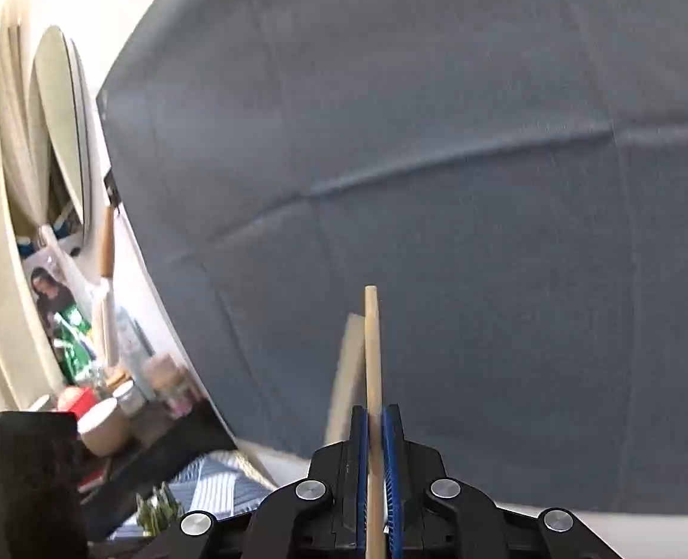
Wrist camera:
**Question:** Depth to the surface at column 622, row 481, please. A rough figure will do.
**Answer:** 196mm.

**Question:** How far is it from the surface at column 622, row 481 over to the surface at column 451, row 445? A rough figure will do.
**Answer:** 157mm.

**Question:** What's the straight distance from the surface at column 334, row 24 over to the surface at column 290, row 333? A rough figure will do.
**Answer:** 269mm.

